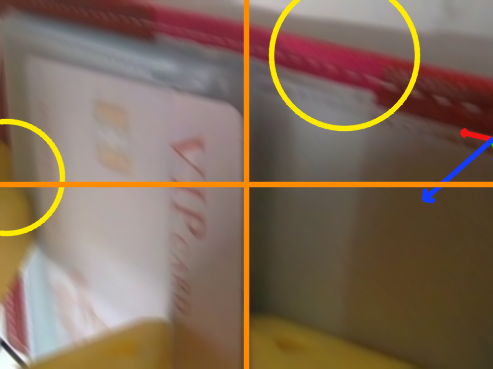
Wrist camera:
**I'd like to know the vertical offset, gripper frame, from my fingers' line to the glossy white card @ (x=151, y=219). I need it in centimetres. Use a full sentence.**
The up/down move of the end effector in its own frame that lines it up with the glossy white card @ (x=151, y=219) is 1.9 centimetres up.

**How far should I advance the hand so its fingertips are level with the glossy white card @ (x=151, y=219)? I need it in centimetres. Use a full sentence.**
The approach depth from the fingertips to the glossy white card @ (x=151, y=219) is about 0.9 centimetres.

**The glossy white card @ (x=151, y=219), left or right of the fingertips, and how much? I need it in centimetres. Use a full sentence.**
Measured left/right from the fingertips, the glossy white card @ (x=151, y=219) sits 0.9 centimetres left.

